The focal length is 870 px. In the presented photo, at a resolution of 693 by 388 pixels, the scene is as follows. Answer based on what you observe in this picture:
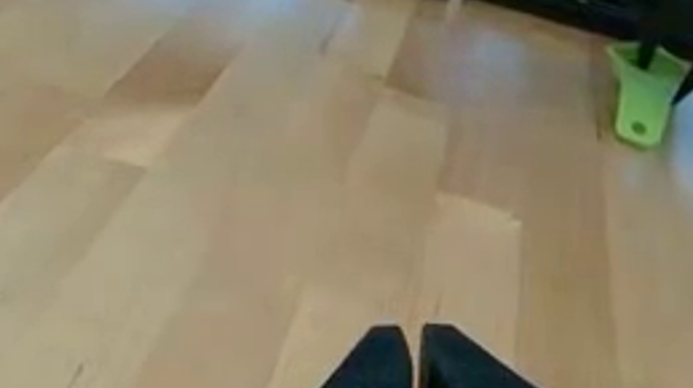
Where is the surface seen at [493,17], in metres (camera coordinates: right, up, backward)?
(0.122, 0.147, -0.727)

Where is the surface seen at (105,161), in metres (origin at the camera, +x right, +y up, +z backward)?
(-0.122, 0.016, -0.434)

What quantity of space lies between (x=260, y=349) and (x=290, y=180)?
0.13 m

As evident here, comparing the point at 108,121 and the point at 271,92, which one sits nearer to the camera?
the point at 108,121

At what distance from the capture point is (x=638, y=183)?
543 millimetres

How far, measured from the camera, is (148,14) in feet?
1.91

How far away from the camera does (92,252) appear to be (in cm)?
37.7

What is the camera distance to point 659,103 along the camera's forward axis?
59.9 centimetres

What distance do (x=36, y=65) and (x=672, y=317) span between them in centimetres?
37.3

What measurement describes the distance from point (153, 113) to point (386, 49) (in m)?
0.20

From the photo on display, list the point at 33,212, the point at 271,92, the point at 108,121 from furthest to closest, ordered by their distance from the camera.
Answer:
1. the point at 271,92
2. the point at 108,121
3. the point at 33,212

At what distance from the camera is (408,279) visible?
1.353 feet

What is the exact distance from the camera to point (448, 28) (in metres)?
0.68

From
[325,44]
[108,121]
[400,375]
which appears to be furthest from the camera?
[325,44]

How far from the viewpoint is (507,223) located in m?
0.47

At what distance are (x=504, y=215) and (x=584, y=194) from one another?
6.9cm

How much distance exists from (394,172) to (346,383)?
40.5 centimetres

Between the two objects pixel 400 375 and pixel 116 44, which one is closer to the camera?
pixel 400 375

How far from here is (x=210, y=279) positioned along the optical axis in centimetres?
38.0

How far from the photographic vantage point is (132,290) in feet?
1.19

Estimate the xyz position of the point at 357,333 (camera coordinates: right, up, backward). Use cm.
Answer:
(0.4, -6.0, -37.4)

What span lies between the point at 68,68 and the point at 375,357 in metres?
0.45

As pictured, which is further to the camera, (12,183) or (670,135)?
(670,135)
